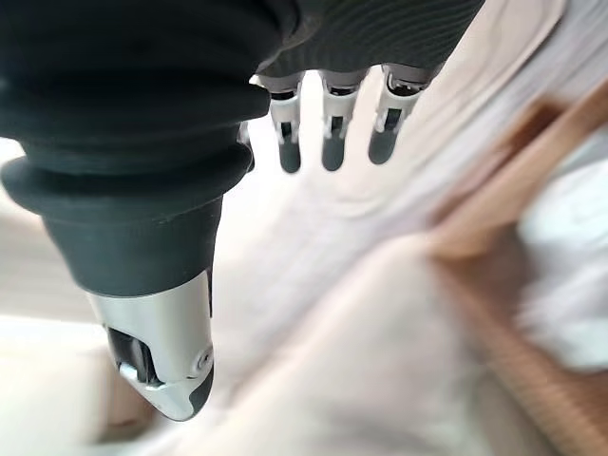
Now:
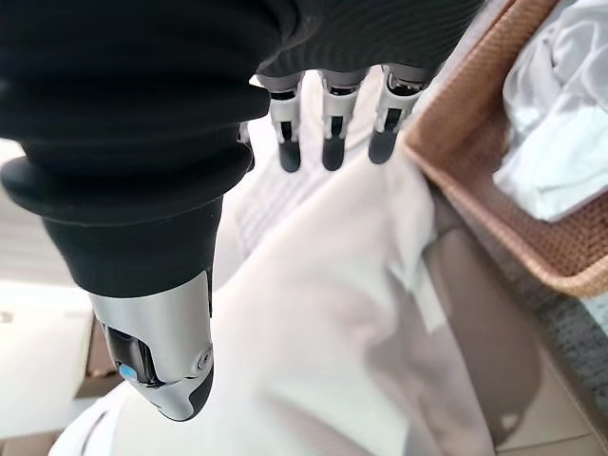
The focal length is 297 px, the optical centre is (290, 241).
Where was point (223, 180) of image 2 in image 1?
on the gripper
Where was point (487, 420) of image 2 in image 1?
out of view
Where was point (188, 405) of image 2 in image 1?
on the gripper
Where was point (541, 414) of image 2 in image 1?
out of view
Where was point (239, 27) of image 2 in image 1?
on the gripper
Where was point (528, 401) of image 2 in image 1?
out of view
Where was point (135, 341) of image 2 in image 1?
on the gripper
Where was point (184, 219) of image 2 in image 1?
on the gripper
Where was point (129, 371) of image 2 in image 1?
on the gripper
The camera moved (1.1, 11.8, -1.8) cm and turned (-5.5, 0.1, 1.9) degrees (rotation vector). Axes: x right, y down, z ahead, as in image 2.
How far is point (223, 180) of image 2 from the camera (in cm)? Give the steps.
In image 1: it moves with the camera, so can't triangulate
Depth by eye ≈ 6.7 cm
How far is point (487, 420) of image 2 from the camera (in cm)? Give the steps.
In image 1: out of view, so can't triangulate
Depth by eye ≈ 26.3 cm
